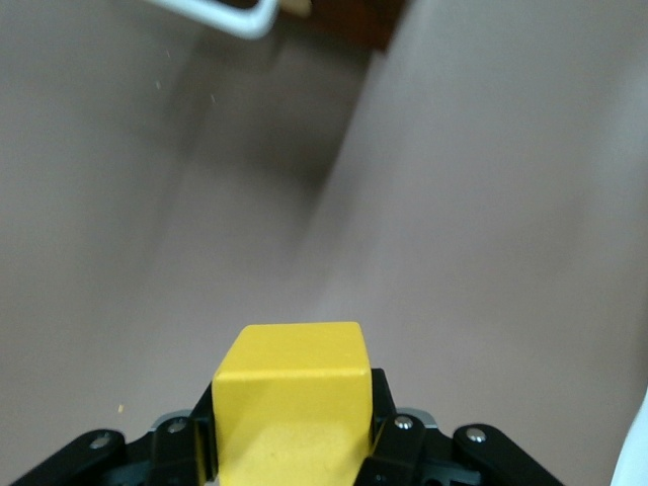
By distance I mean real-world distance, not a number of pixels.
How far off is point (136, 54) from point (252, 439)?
390 millimetres

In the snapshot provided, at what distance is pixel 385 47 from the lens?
348mm

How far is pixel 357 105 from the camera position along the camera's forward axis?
1.273ft

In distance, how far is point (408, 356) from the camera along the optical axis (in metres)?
0.385

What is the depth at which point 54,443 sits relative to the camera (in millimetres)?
364

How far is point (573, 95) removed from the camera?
1.302 ft

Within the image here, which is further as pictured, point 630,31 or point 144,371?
point 630,31

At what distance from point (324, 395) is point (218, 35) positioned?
0.377 metres

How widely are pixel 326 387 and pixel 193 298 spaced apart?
284 millimetres

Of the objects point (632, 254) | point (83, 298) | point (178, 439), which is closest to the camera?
point (178, 439)

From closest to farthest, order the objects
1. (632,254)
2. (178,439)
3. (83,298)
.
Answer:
1. (178,439)
2. (83,298)
3. (632,254)

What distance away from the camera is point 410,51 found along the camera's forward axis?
0.391 meters

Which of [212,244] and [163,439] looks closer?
[163,439]

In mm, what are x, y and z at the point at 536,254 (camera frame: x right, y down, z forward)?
(212, 10, 394)

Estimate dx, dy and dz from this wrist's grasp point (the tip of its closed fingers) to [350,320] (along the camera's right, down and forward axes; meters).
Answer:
(0.035, 0.014, 0.219)

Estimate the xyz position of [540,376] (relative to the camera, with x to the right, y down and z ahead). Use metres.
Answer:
(0.215, 0.133, 0.391)

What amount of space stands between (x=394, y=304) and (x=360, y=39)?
0.250 metres

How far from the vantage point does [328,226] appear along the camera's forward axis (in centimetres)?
38.4

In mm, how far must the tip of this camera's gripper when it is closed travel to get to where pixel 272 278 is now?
222

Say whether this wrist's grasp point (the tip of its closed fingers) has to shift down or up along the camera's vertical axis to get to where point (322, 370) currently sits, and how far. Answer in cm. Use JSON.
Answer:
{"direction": "up", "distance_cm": 2.0}

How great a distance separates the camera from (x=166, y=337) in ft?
1.223

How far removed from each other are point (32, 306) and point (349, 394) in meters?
0.375

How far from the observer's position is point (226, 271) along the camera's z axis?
0.378m

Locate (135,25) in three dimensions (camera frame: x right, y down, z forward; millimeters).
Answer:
(-186, -213, 378)

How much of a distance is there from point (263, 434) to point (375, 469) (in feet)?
0.155

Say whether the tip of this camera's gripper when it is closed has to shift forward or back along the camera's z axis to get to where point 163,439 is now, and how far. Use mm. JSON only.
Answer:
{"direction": "back", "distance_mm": 56}

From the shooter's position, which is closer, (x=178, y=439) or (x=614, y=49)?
(x=178, y=439)
